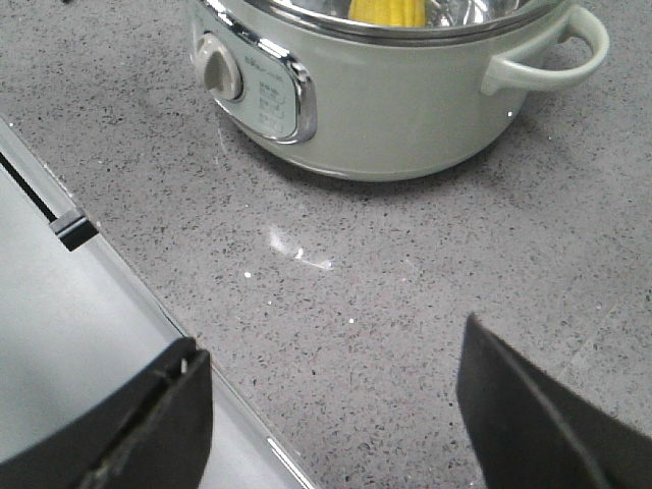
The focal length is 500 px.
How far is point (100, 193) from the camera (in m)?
0.347
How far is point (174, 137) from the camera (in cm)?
37.5
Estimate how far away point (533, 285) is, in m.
0.331
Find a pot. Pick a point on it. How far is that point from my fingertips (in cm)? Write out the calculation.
Where the fingertips would meet: at (335, 370), depth ≈ 11.7 cm
Pot: at (349, 99), depth ≈ 27.3 cm
Forward = object depth - fingertip depth = 27.3 - 11.7 = 15.6 cm
Right of the fingertips ≈ 1.2 cm
Down from the fingertips ≈ -10.4 cm
Straight-line distance = √(forward² + right² + down²) = √(15.6² + 1.2² + (-10.4)²) = 18.8 cm
